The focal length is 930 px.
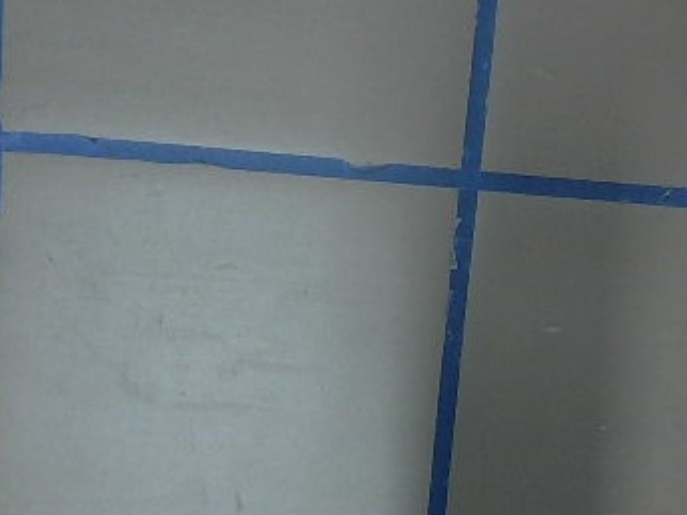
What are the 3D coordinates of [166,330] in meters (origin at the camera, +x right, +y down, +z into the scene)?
(-0.091, 0.038, 0.483)

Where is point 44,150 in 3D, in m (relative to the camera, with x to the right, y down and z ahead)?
(-0.149, -0.053, 0.475)

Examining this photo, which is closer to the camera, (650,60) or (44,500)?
(650,60)

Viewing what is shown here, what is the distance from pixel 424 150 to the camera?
46.7cm

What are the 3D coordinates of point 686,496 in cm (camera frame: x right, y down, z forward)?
(18.3, 12.8, 48.3)

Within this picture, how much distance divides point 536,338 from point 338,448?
119 mm

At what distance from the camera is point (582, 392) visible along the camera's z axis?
1.571 feet

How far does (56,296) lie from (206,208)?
8.9cm

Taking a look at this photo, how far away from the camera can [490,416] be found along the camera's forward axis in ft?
1.582

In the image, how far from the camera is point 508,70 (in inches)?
18.13

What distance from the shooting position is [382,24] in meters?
0.460

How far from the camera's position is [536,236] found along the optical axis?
0.470m

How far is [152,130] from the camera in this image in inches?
18.55

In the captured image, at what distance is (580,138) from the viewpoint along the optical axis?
0.463 meters

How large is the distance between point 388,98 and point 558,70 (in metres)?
0.086

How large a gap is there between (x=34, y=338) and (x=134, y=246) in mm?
71

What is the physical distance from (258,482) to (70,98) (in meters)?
0.218

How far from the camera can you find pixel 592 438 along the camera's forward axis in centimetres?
48.2

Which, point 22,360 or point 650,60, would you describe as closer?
point 650,60

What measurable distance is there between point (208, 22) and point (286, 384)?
7.34 inches

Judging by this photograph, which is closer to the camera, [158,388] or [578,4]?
[578,4]
